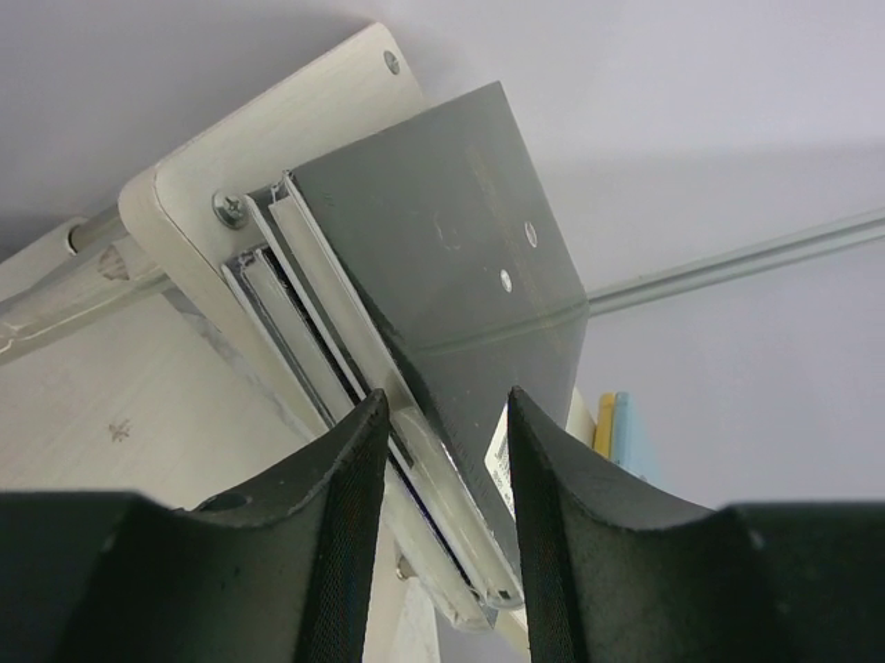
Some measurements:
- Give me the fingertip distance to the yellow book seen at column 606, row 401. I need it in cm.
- Roughly 32.4 centimeters
